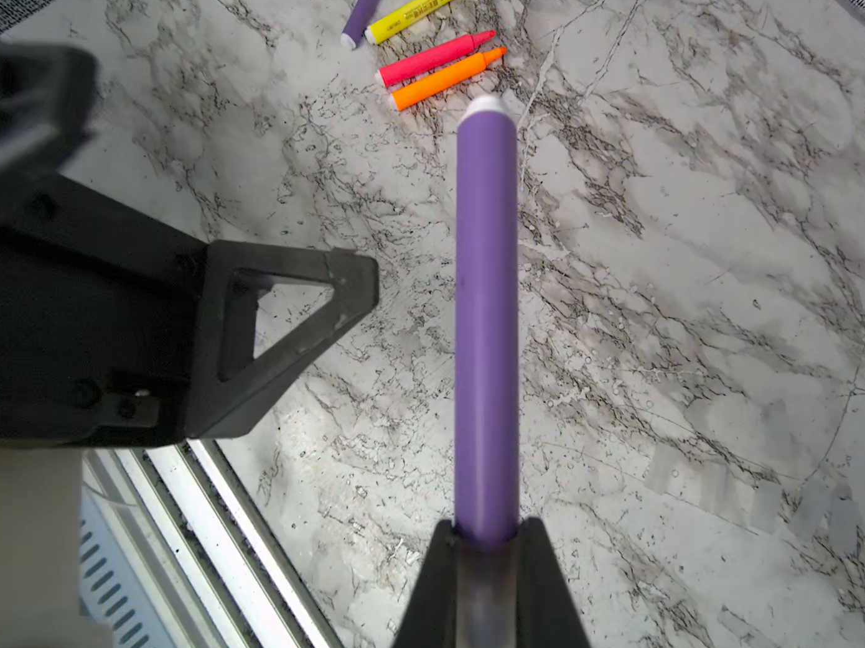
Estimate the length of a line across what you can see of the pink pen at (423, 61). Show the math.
Physical size ≈ 12.2 cm
Edges: (377, 80), (495, 34)
Apparent size = √((495 − 377)² + (80 − 34)²) = 127 px
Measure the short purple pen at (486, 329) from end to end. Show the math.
Physical size ≈ 9.6 cm
Edges: (486, 96), (486, 546)
Apparent size = 546 − 96 = 450 px
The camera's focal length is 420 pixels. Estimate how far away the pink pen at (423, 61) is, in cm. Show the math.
Depth = focal length × physical size ÷ apparent size = 420 × 12.2 ÷ 127 = 40.3 cm
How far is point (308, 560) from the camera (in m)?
0.322
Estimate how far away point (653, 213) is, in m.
0.380
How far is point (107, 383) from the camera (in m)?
0.122
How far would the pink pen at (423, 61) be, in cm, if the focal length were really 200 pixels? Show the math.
Depth = focal length × physical size ÷ apparent size = 200 × 12.2 ÷ 127 = 19.2 cm
